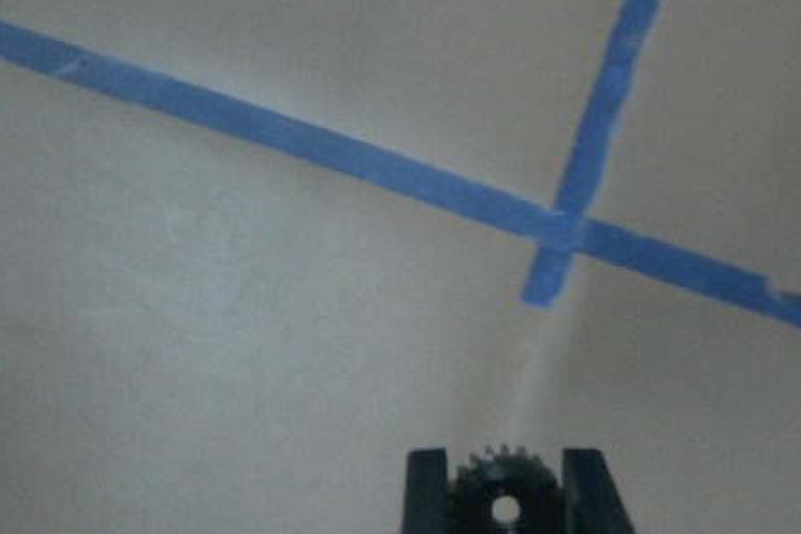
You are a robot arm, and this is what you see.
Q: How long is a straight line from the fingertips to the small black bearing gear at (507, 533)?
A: About 0.6 centimetres
